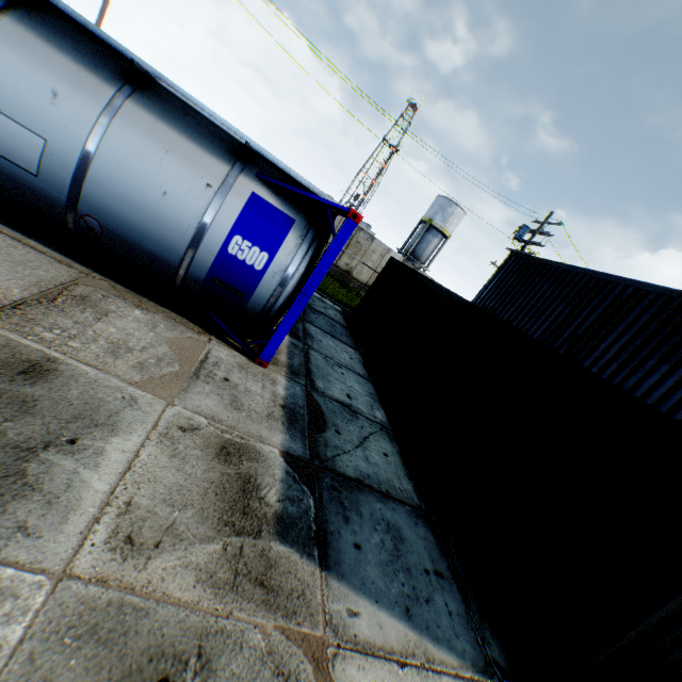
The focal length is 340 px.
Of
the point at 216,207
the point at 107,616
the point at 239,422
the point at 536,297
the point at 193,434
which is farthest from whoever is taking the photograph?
the point at 536,297

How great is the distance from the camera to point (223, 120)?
4.69 metres

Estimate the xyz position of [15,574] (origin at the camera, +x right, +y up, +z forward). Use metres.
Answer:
(-1.90, -1.37, 1.99)

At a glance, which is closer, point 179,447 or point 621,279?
point 179,447

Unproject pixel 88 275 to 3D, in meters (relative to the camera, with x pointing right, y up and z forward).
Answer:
(-3.83, 1.00, 5.18)

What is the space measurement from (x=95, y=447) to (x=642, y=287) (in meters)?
11.8

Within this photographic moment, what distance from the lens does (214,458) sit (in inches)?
142

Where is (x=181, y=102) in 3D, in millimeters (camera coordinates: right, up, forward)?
(-2349, 3511, 5027)

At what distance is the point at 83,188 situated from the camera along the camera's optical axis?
185 inches

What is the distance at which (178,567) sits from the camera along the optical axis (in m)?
2.53

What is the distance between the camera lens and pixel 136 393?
373cm

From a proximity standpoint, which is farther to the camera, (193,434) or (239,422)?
(239,422)

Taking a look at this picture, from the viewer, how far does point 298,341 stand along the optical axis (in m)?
8.19

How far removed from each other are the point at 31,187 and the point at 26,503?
4.54 metres

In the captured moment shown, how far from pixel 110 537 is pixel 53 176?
4.78m

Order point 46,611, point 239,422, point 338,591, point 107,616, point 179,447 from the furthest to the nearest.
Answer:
1. point 239,422
2. point 179,447
3. point 338,591
4. point 107,616
5. point 46,611

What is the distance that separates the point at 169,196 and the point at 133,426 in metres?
3.28

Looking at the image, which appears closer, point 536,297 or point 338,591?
point 338,591

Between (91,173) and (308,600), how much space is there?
5.72 meters

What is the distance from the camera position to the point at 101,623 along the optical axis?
2.03 m

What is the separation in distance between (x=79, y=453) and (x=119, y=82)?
4.78 metres

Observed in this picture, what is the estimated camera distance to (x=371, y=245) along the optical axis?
2206 centimetres

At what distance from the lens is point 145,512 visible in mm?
2727
